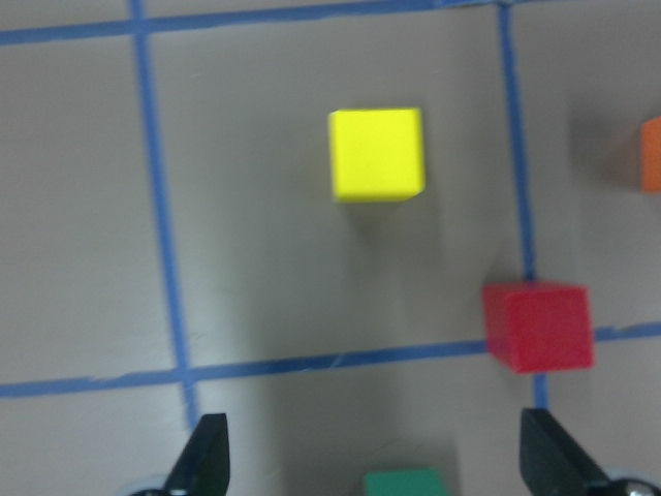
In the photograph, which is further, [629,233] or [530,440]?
[629,233]

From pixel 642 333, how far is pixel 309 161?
26.0 cm

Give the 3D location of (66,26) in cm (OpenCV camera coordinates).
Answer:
(-17.8, -14.9, 31.8)

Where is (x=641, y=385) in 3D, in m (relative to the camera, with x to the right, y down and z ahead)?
(0.215, 0.095, 0.333)

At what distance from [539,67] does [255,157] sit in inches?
7.95

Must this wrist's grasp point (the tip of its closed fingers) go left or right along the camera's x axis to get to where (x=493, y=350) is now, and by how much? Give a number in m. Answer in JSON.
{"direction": "right", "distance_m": 0.093}

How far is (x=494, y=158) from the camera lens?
12.83 inches

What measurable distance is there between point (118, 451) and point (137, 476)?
0.073ft

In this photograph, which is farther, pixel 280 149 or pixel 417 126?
pixel 280 149

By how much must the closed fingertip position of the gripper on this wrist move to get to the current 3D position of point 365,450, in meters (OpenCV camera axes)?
(0.009, 0.080, 0.169)

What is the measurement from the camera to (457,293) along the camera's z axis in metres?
0.33

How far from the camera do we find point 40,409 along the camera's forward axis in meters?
0.32

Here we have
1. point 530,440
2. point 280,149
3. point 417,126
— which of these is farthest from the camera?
point 280,149

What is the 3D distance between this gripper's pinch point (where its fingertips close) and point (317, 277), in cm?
17.1

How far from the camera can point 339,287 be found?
32.6cm

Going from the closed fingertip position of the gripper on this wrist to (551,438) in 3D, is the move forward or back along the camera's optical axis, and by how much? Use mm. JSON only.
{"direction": "back", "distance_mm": 36}

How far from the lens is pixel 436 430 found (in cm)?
33.0

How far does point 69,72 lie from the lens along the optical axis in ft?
1.04

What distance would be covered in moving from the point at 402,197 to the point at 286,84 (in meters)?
0.11

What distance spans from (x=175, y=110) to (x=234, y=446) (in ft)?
0.76

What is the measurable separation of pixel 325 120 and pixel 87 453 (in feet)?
0.91

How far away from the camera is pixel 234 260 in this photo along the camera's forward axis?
324 millimetres

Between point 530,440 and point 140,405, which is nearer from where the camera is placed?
point 530,440

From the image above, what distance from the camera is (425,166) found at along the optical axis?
32.5cm

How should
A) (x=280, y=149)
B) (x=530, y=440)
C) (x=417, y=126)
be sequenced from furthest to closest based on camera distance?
(x=280, y=149) > (x=417, y=126) > (x=530, y=440)

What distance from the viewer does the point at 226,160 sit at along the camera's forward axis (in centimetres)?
32.2

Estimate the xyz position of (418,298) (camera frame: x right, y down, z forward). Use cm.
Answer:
(5.8, 3.3, 32.7)
